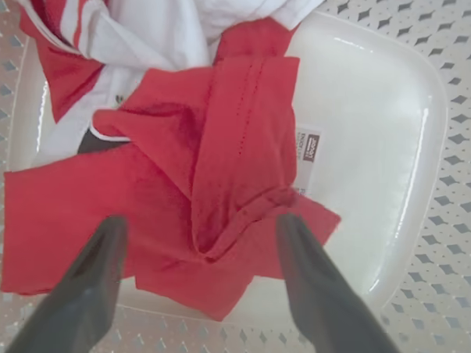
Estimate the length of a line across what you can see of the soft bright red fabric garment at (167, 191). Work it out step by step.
Physical size ≈ 12.5 cm
Edge pixels: (109, 110), (242, 294)
Apparent size = √((242 - 109)² + (294 - 110)²) = 227 px
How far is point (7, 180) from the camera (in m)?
0.198
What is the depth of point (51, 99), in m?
0.206
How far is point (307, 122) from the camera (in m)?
0.243
